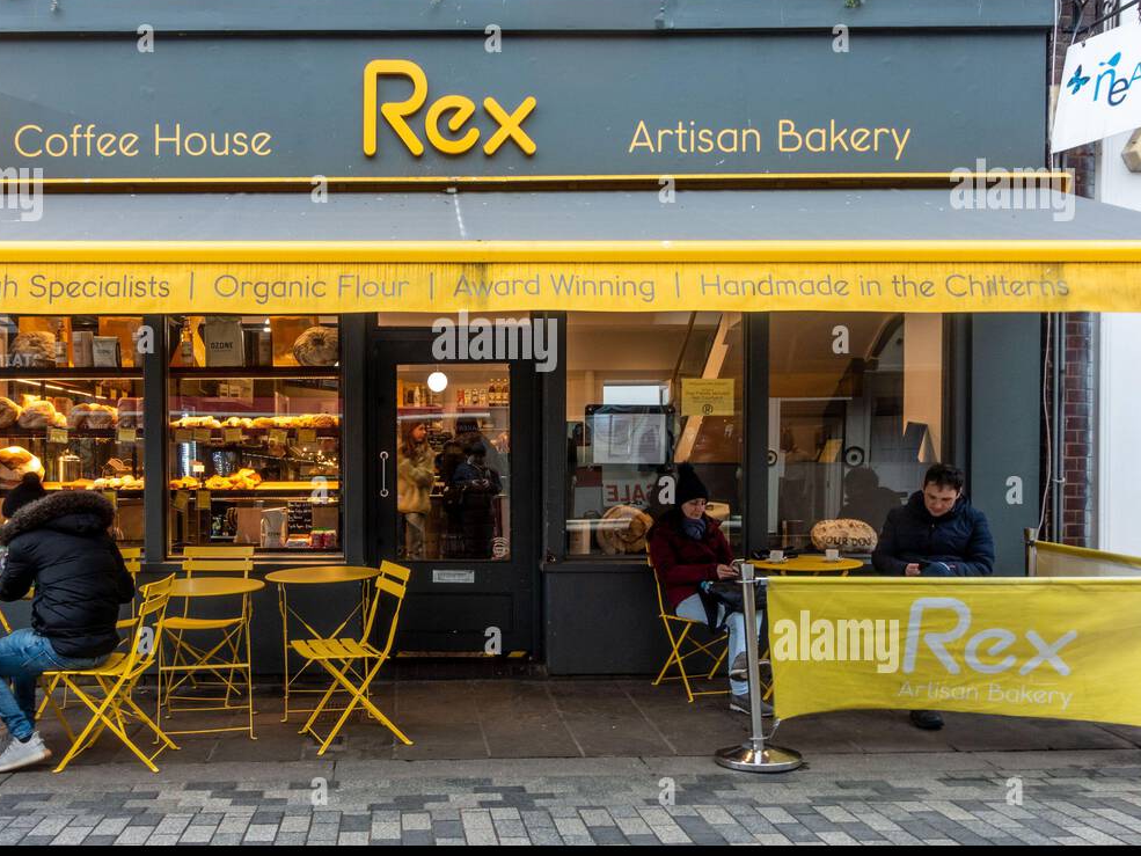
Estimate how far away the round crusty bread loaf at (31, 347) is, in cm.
785.9
